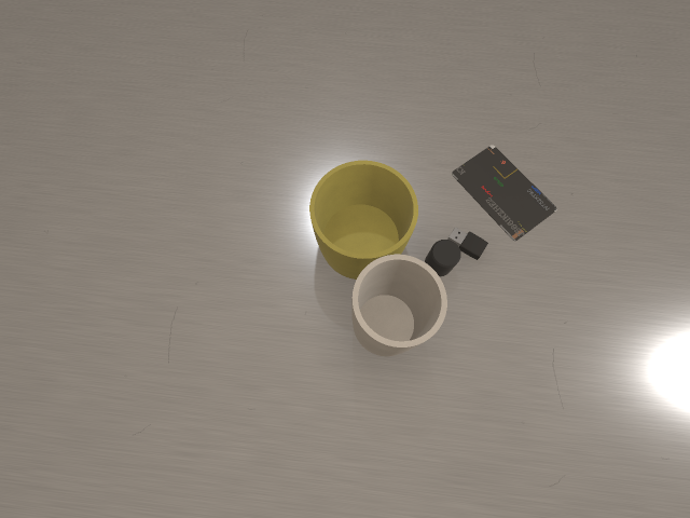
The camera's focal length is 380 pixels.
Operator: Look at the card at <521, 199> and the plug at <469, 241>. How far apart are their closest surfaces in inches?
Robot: 1
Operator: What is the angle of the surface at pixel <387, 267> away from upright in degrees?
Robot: 1
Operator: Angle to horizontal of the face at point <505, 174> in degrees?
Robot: 0
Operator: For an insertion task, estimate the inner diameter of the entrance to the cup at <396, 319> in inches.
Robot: 2
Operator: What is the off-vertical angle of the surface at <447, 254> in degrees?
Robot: 90
